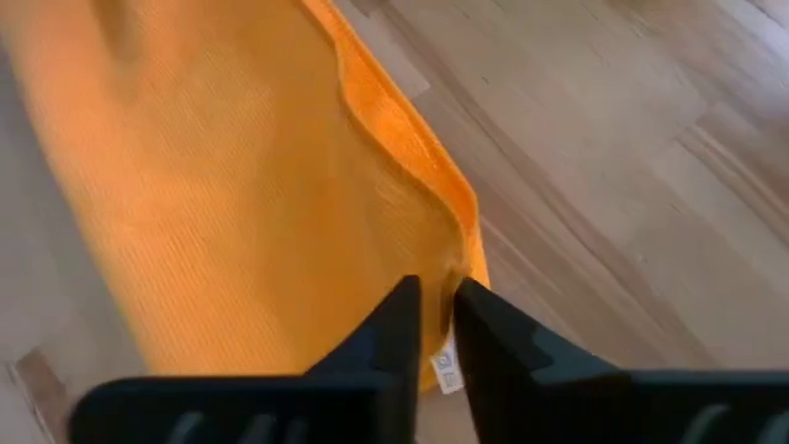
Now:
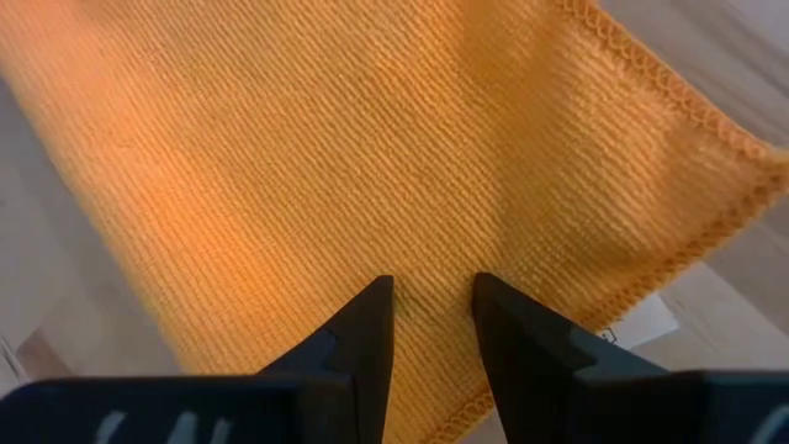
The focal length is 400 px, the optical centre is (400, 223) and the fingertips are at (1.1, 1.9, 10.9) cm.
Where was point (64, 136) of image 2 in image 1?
[91, 215]
